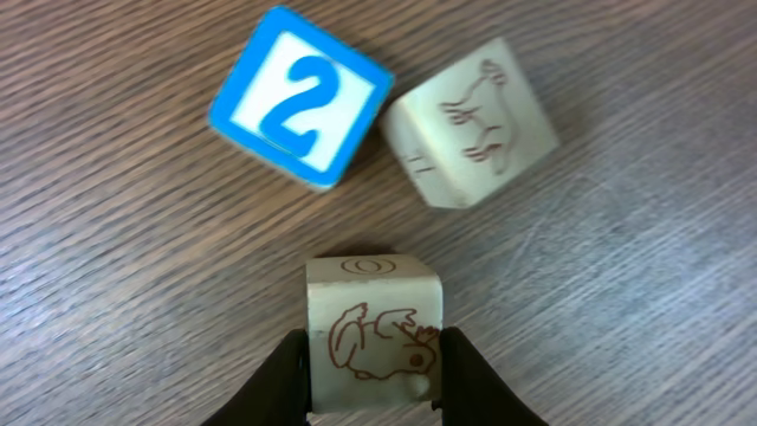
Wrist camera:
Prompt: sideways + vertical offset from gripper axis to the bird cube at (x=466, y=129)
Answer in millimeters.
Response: 21 millimeters right, 51 millimeters up

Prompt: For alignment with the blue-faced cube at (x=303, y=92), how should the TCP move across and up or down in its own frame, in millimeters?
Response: 15 millimeters left, 60 millimeters up

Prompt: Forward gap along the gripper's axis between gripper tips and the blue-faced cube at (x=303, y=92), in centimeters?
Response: around 1.3 centimeters

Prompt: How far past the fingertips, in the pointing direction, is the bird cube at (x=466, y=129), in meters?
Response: around 0.017 meters

